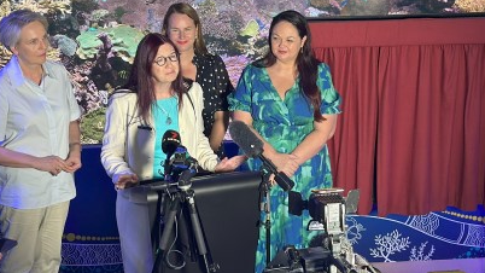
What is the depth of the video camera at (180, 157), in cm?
428.1
